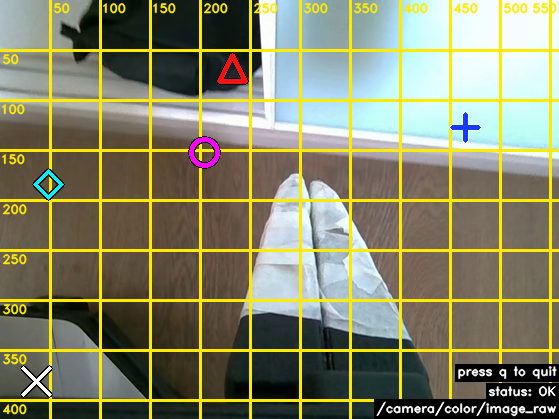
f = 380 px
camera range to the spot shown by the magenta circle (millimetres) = 665
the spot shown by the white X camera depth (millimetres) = 377
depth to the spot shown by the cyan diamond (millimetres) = 651
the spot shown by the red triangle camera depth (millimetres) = 516
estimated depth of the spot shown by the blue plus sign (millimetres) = 540
